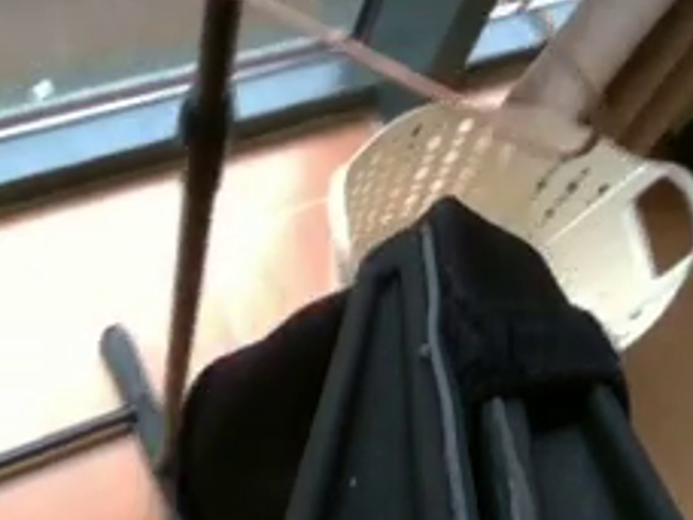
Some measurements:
[request] Nearer to camera: the surface at (141, 59), or the surface at (41, 445)? Format: JSON
[reply] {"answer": "surface at (41, 445)"}
[request] Could you tell me how far apart the surface at (141, 59) and the surface at (113, 448) really are? In metres, please. A rough figure will do. Format: JSON
[reply] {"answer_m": 0.5}
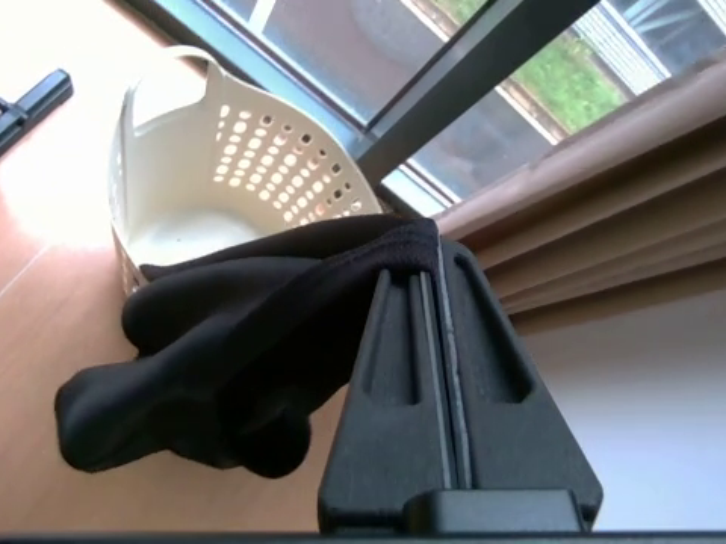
[request] Nearer to camera: the surface at (20, 458), or the surface at (31, 73)? Format: JSON
[reply] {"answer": "surface at (20, 458)"}
[request] Could you tell me how far apart the surface at (20, 458) and the surface at (200, 496) really are? In metres, please. A rough figure will do. Format: JSON
[reply] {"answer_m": 0.3}
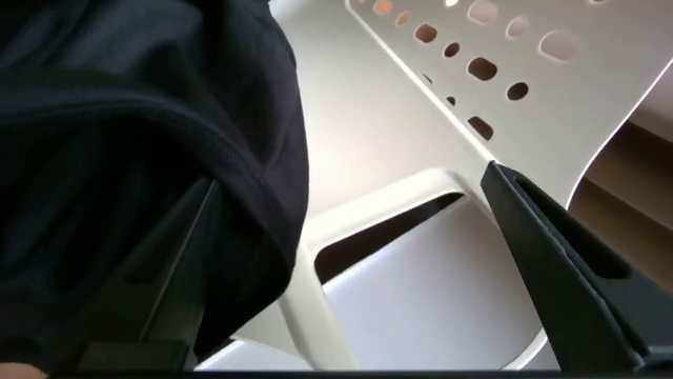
[request] Nearer to camera: the surface at (647, 120), or the surface at (617, 227)? Format: JSON
[reply] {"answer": "surface at (647, 120)"}
[request] Could you tell me how far apart the surface at (594, 207) and the surface at (647, 120) really are? In metres, please. A rough figure will do. Format: JSON
[reply] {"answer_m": 0.1}
